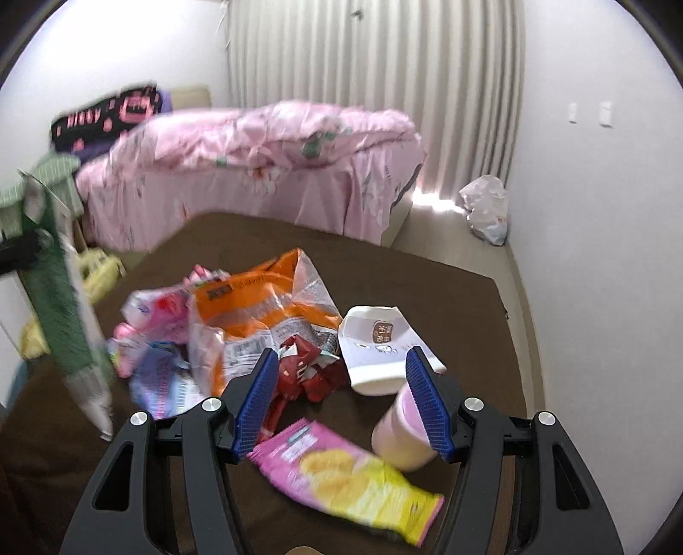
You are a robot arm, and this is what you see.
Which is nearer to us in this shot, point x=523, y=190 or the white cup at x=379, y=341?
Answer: Measured from the camera, the closer of point x=523, y=190 and the white cup at x=379, y=341 is the white cup at x=379, y=341.
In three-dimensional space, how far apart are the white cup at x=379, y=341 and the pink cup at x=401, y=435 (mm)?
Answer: The pink cup at x=401, y=435 lies at a distance from the white cup at x=379, y=341 of about 96 millimeters.
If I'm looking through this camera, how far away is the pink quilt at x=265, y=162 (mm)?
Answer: The depth of the pink quilt at x=265, y=162 is 480 millimeters.
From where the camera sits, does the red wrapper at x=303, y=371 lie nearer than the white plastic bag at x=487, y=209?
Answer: Yes
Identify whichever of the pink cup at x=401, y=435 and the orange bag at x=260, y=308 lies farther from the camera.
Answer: Comparing how far the pink cup at x=401, y=435 and the orange bag at x=260, y=308 are from the camera, the farther is the orange bag.
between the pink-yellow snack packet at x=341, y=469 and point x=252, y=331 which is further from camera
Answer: Of the pink-yellow snack packet at x=341, y=469 and point x=252, y=331, the more remote from the camera is point x=252, y=331.
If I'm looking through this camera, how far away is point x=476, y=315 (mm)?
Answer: In camera coordinates, point x=476, y=315 has a depth of 317 millimeters.
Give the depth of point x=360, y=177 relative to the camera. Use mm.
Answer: The depth of point x=360, y=177 is 522 millimeters.
